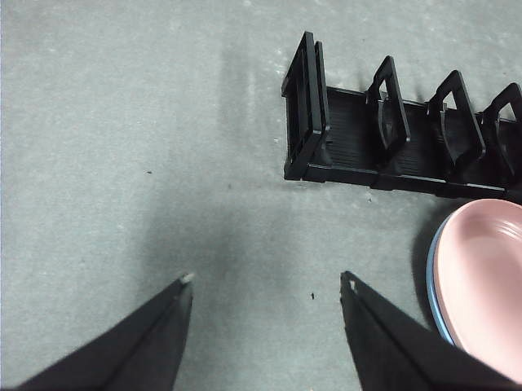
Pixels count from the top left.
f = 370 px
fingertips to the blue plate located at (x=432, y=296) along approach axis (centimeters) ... 16.4
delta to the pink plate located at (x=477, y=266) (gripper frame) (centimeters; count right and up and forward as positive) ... 20.6, -12.3, 21.4
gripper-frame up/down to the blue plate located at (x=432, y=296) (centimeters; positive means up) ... -12.2
